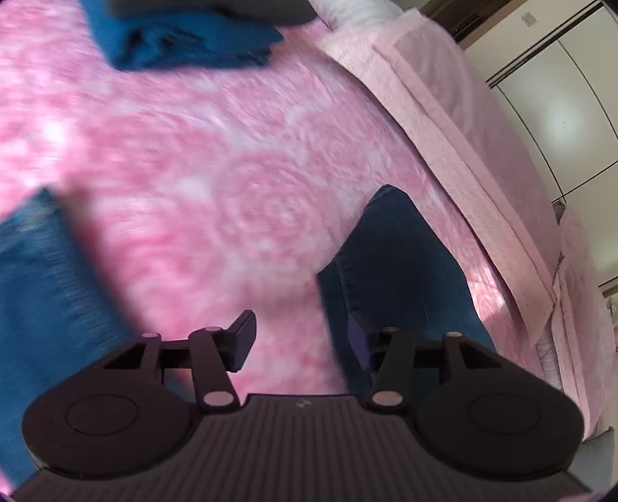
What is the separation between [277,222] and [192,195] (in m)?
0.077

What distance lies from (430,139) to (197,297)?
1.409 feet

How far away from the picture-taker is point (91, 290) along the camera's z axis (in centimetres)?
13.8

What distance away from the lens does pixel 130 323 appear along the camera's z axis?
0.147m

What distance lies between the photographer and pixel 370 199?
0.339m

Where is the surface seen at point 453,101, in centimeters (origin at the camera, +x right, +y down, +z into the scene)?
(25.4, -25.1, 40.0)

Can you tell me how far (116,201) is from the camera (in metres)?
0.167

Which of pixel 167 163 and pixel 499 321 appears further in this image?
pixel 499 321

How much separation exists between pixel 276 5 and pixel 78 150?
26.1cm

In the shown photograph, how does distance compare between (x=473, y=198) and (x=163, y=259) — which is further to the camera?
(x=473, y=198)

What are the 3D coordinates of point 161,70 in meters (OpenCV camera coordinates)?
(-0.149, -0.183, 0.229)

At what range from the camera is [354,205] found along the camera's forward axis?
0.327m

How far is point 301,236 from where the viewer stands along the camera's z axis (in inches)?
10.28

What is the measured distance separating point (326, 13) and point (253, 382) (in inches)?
27.88

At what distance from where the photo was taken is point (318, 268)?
0.845ft

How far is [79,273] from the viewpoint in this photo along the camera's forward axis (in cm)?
13.6

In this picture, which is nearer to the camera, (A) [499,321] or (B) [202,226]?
(B) [202,226]
